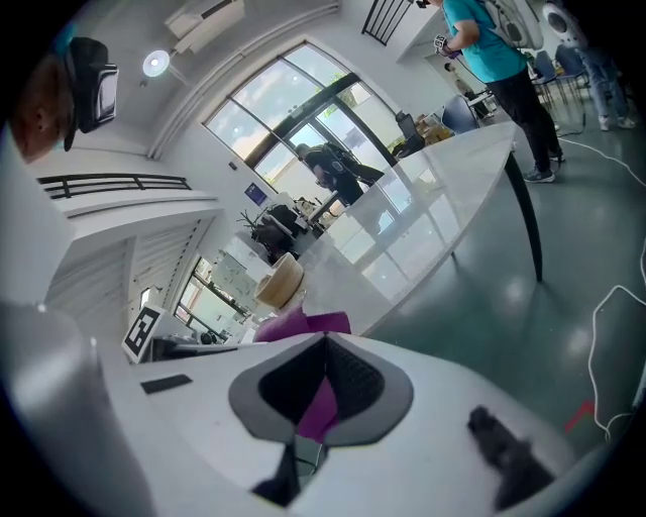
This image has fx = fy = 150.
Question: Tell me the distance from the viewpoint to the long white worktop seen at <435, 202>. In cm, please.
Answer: about 25.8 cm

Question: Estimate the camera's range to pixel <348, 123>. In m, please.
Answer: about 2.846 m

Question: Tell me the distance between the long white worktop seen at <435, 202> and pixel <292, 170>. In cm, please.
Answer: about 356.5 cm

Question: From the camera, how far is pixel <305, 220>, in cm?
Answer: about 297.8 cm

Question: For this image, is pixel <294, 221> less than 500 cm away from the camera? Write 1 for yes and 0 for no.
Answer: 1

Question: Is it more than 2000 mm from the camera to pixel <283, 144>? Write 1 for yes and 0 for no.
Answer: 1

